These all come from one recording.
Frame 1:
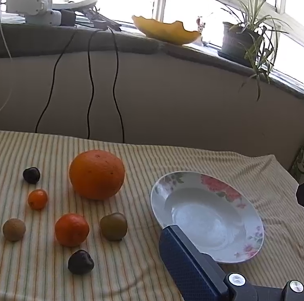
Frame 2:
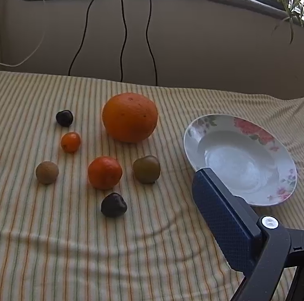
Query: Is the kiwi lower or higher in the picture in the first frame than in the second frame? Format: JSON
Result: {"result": "lower"}
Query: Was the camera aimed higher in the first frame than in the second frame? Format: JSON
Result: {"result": "yes"}
